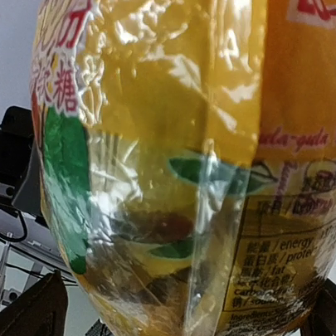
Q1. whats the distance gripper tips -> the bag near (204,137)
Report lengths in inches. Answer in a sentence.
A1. The distance separating the bag near (204,137) from the fingertips is 2.6 in.

